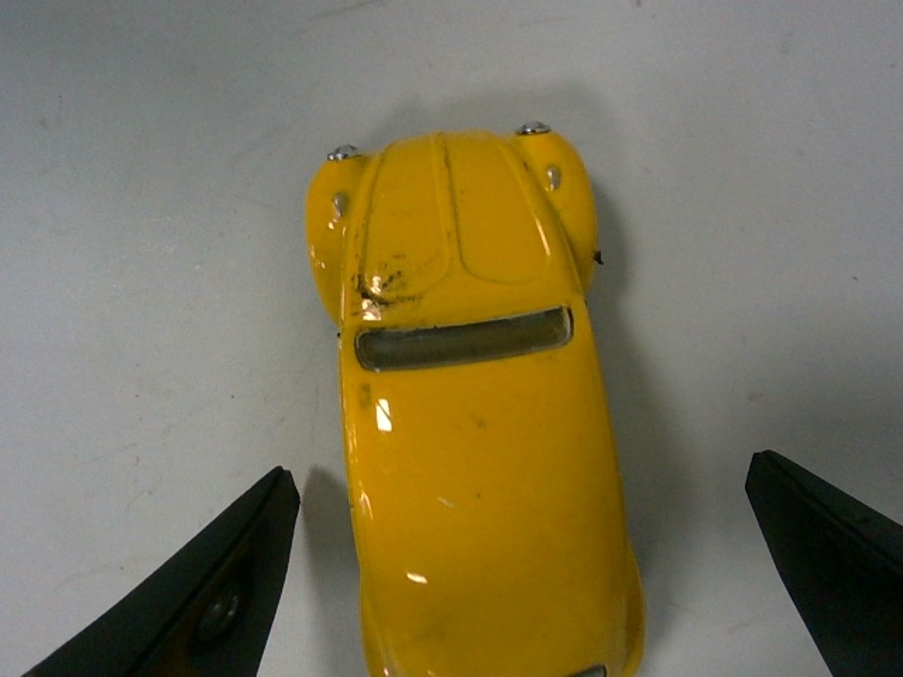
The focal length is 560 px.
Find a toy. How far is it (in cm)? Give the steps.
Pixel: (473, 425)
Edges: (343, 428), (604, 396)
Size in the image = sqrt((604 - 343)^2 + (428 - 396)^2) = 263 px
Physical size: about 3.9 cm
Distance from the camera = focal length * physical size / size in the image = 560 * 3.9 / 263 = 8.3 cm
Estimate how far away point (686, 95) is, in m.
0.12
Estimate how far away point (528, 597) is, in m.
0.08
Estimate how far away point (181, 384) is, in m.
0.11
